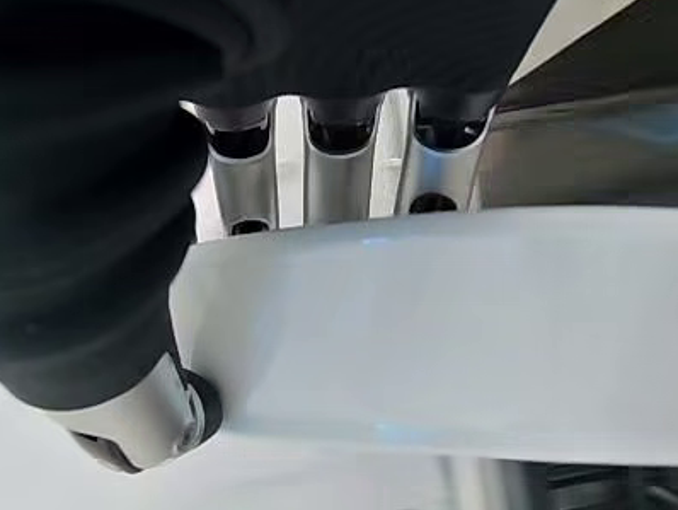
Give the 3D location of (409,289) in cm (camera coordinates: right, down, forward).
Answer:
(1.4, 0.7, 11.3)

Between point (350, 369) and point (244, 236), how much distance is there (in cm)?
3.9

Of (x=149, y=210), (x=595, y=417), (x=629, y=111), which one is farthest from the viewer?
(x=629, y=111)

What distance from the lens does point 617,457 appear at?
12.4 cm

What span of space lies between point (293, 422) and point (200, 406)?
0.025 metres

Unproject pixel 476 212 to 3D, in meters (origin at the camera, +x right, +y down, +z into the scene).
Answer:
(0.026, -0.008, 0.108)

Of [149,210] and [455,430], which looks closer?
[149,210]

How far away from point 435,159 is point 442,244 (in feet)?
0.133

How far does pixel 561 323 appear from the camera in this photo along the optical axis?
0.110m

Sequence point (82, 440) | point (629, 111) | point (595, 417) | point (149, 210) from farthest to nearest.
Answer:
point (629, 111) > point (595, 417) > point (82, 440) > point (149, 210)

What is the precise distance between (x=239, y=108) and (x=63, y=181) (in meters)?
0.073

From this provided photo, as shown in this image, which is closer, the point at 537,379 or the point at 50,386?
the point at 50,386

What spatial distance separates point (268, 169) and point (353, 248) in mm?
52

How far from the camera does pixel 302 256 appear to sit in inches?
4.61

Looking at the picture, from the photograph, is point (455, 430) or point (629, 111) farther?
point (629, 111)

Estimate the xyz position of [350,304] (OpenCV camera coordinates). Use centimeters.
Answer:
(0.2, 1.1, 11.8)

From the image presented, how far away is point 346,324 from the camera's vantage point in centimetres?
12.0

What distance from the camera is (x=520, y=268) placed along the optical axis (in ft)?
0.349

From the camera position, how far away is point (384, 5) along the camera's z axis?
85mm

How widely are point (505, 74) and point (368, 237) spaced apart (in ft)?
0.121

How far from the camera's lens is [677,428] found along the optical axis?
0.397 ft

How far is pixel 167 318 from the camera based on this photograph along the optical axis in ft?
0.259

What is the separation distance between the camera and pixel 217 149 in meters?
0.136
